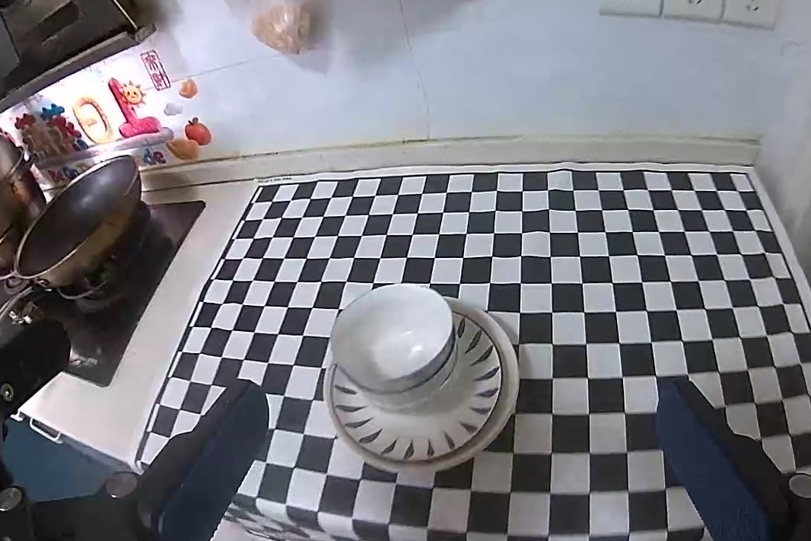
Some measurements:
[request] Looking at this photo, what's the depth of the white bowl at pixel 394,338? Tell me briefly.
[reply] Measured from the camera, the white bowl at pixel 394,338 is 40.9 centimetres away.
[request] What's the white bowl at pixel 394,338's width? Tell me briefly.
[reply] The width across the white bowl at pixel 394,338 works out to 11.1 centimetres.
